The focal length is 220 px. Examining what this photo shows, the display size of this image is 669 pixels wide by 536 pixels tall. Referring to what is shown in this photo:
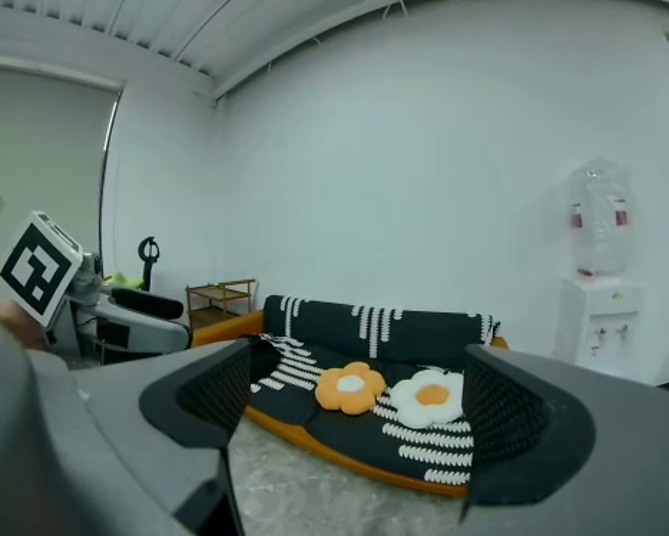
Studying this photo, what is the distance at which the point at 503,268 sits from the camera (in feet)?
2.84

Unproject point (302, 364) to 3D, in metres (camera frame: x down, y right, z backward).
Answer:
(0.537, -0.180, -1.174)

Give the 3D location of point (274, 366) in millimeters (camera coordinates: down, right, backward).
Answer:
(539, -333, -1149)

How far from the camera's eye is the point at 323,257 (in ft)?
4.70

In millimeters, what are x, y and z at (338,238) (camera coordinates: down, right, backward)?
(-184, 25, -1350)

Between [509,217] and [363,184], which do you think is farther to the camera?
[363,184]

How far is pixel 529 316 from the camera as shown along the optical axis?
818mm

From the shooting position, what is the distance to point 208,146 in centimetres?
195.0

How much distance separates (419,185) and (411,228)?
0.24 m

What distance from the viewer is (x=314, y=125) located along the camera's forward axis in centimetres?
134.5

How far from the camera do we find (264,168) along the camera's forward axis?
165.4 centimetres

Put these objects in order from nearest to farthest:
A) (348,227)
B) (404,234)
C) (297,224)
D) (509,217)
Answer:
(509,217) < (404,234) < (348,227) < (297,224)

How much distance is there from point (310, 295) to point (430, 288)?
0.82 m

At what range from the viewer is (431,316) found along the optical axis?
1.06m

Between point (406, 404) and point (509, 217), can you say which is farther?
point (509, 217)

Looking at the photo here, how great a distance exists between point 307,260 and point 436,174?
989 millimetres

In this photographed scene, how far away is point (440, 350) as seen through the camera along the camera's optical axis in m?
0.99

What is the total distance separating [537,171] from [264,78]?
231.7cm

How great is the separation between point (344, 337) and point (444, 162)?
3.740 feet

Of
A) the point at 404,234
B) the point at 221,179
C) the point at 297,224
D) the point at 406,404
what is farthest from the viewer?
the point at 221,179

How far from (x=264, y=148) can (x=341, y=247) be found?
3.673 feet

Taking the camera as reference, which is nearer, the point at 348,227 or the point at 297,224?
the point at 348,227

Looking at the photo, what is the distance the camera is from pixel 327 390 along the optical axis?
0.85 metres
